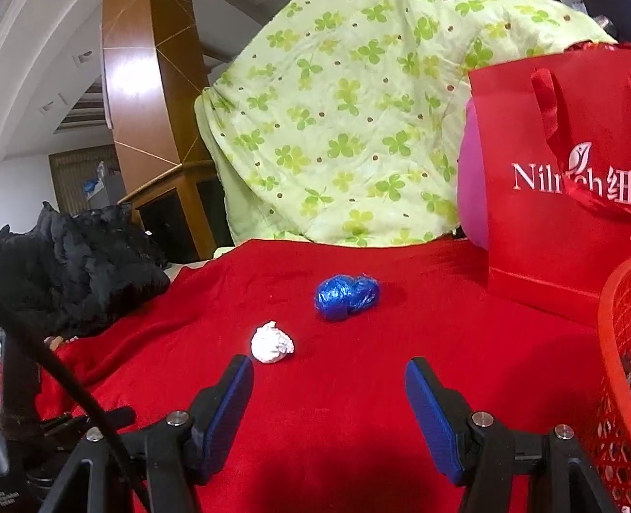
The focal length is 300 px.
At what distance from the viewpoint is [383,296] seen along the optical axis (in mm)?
485

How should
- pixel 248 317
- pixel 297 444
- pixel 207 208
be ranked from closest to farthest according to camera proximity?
pixel 297 444
pixel 248 317
pixel 207 208

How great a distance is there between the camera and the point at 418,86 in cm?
82.7

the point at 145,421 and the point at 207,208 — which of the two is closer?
the point at 145,421

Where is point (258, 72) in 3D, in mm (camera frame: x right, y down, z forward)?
(-236, -754, 1037)

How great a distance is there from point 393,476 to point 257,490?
0.405ft

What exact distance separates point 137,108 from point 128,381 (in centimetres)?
110.4

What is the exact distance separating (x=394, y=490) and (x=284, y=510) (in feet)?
0.304

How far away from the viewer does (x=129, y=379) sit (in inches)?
17.87

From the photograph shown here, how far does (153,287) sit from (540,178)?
91.6cm

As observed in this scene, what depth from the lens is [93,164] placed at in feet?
11.579

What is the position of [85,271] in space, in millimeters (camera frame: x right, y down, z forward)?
(-613, 25, 620)

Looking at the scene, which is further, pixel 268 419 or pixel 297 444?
pixel 268 419

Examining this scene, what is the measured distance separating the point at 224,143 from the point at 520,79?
1.030 m

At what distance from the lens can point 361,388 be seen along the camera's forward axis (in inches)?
12.02

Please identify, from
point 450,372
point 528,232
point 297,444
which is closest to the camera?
point 297,444

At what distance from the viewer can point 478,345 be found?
0.305 metres

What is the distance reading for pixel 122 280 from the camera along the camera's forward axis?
624 mm

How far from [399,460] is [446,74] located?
2.765 ft

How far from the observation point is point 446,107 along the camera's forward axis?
705 millimetres

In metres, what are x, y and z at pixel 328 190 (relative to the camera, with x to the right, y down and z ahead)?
(0.044, -0.225, 1.003)

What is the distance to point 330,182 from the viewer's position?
1014 millimetres

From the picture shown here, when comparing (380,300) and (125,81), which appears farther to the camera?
(125,81)
